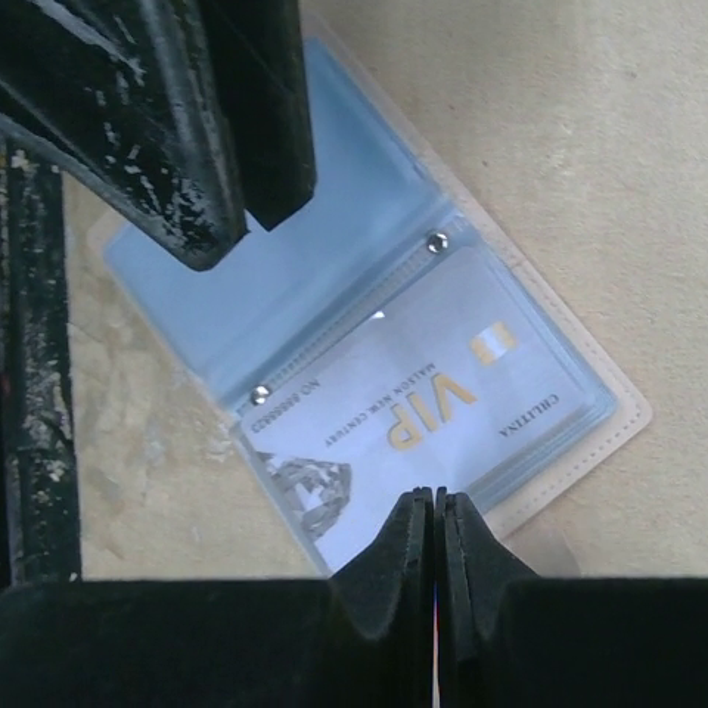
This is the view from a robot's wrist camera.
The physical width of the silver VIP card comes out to 0.056 m.
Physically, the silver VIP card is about 0.092 m in length.
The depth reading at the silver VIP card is 0.177 m.
